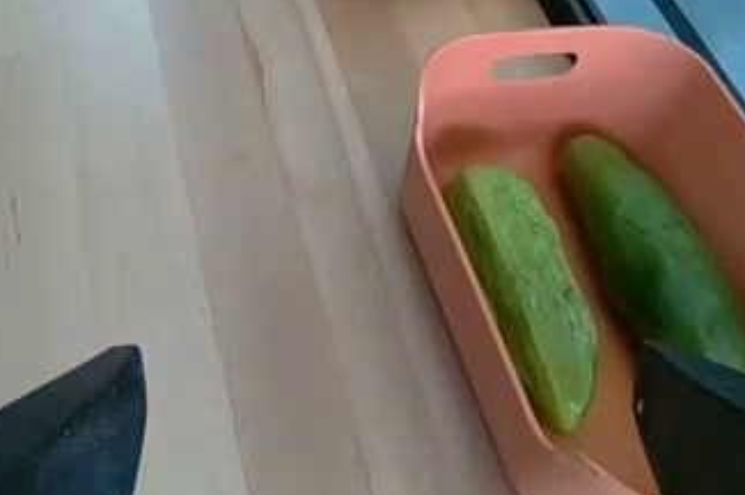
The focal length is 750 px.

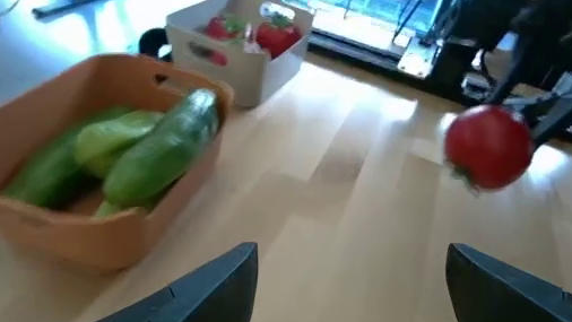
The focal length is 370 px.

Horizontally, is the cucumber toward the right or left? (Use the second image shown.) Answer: left
